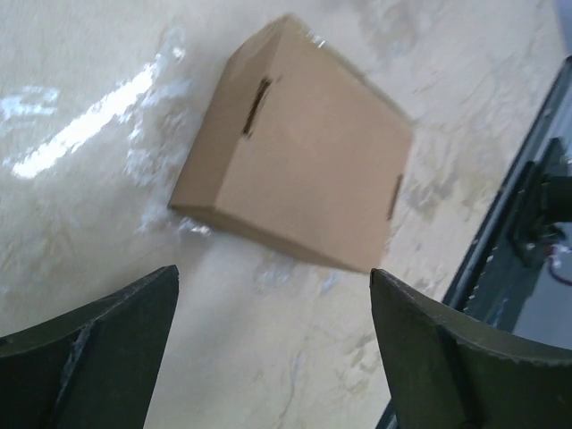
- What's the as-the-crow-flies distance from pixel (463, 171) to pixel (525, 239), in inches?
- 6.2 inches.
- What's the as-the-crow-flies distance from pixel (186, 76) to pixel (105, 180), in inches?
- 2.9 inches.
- What's the as-the-crow-flies distance from pixel (210, 353) to pixel (197, 305), in inches?
- 1.3 inches.
- Pick the farther one: pixel (329, 258) or pixel (525, 239).
- Pixel (525, 239).
- Tell me the distance from the viewpoint to pixel (210, 353). Give it in inches.
- 8.4 inches.
